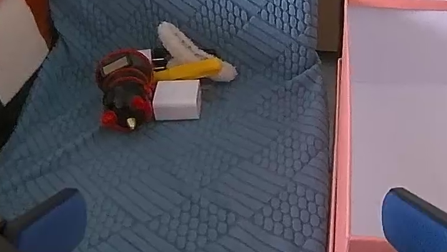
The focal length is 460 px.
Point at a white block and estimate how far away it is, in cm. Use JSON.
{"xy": [176, 102], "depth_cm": 53.1}
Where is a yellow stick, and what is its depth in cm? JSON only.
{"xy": [186, 70], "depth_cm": 56.4}
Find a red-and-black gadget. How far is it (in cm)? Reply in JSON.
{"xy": [122, 86], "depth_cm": 52.2}
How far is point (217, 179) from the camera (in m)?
0.460
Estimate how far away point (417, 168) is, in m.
0.445
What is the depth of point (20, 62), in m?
0.561
